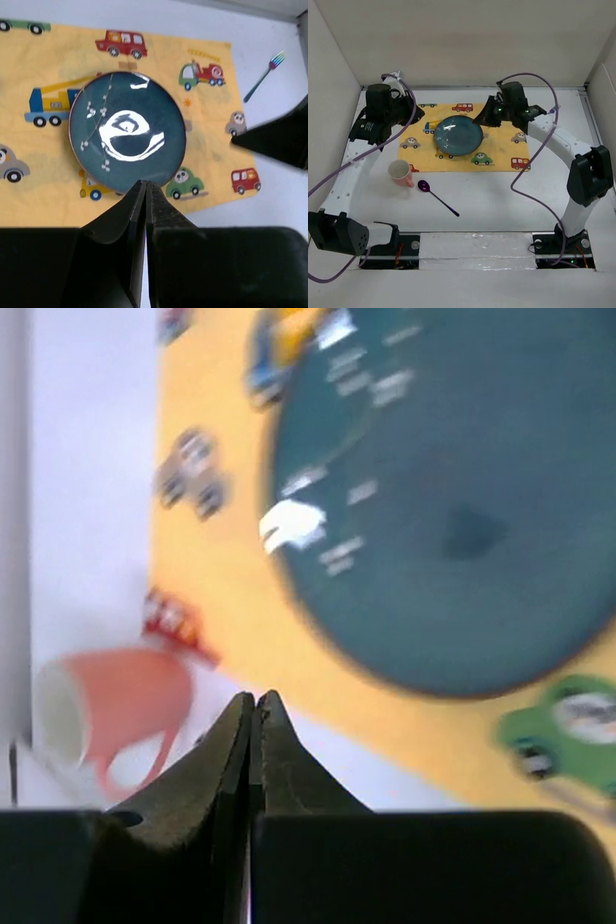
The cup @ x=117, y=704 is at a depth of 42 centimeters.
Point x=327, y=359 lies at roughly 32 centimeters from the camera.
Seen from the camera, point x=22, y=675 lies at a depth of 71 centimeters.
